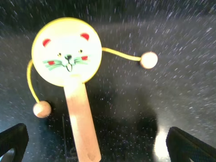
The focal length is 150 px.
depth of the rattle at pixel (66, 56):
8.9cm
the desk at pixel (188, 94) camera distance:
11.4cm
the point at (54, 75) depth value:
8.8cm
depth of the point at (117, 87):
11.1cm
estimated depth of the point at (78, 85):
8.9cm
